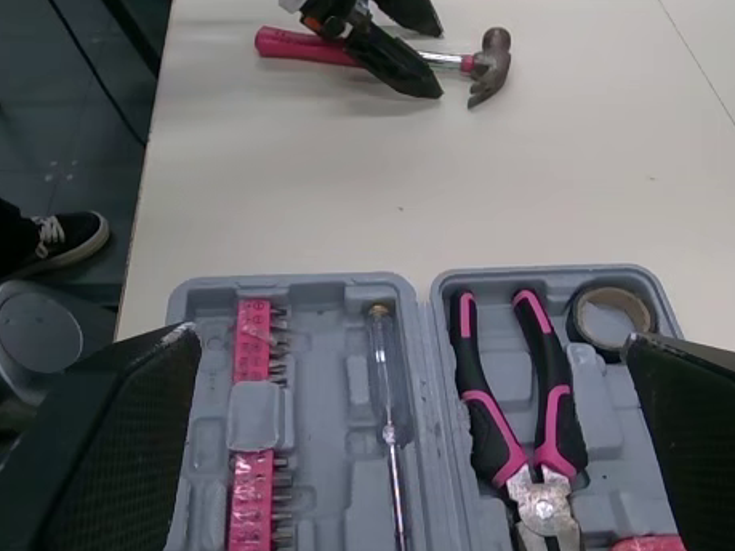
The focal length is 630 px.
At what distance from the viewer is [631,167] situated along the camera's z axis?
40.4cm

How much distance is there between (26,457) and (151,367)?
0.021 m

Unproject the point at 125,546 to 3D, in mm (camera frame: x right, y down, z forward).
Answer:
(-28, 31, 70)

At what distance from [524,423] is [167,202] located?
0.786ft

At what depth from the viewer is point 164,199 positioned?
0.377m

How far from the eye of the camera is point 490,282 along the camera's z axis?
12.68 inches

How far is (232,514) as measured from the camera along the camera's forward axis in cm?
25.0

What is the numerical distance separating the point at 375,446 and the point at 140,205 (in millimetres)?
208

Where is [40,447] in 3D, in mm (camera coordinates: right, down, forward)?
(-33, 17, 61)

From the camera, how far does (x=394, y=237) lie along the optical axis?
35.8 centimetres

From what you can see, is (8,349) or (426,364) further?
(8,349)

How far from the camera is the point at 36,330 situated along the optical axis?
0.382 metres

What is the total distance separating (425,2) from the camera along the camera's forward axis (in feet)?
1.519

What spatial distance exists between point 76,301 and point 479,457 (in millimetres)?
297

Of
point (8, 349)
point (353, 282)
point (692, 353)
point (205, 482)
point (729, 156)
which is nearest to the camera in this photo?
point (692, 353)

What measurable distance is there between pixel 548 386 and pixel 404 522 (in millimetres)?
91

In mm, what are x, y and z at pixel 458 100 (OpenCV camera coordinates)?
(62, -120, 434)

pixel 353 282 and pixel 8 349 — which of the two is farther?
pixel 8 349

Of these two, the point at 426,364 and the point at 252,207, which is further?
the point at 252,207

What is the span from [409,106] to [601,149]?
13.0cm

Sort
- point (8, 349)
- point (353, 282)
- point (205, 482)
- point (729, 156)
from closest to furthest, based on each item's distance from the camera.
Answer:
point (205, 482)
point (353, 282)
point (8, 349)
point (729, 156)

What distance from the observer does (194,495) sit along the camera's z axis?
0.260 metres

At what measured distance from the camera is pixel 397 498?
0.257 m
